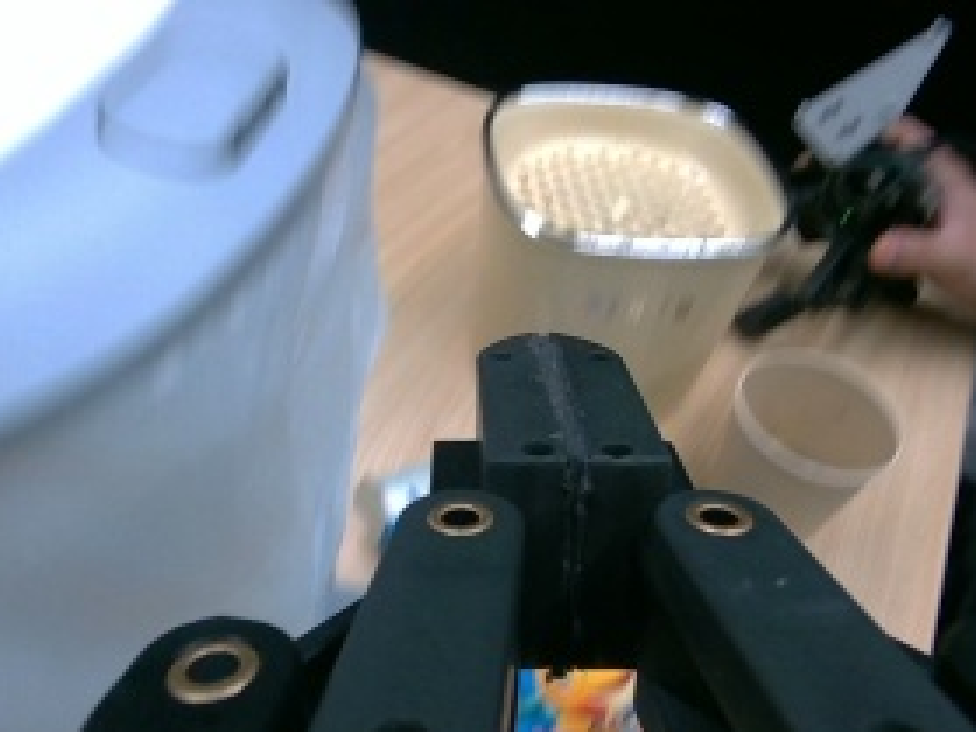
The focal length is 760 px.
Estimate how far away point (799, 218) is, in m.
0.49
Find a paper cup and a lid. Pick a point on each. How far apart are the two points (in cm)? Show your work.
Paper cup: at (816, 418), depth ≈ 36.9 cm
Lid: at (22, 176), depth ≈ 10.3 cm
Offset in the image plane ≈ 22.6 cm
Depth offset = 36.9 - 10.3 = 26.6 cm
Straight-line distance = √(offset in the image plane² + depth offset²) = √(22.6² + 26.6²) = 34.9 cm
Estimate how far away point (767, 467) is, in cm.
33.5
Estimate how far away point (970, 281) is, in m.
0.46
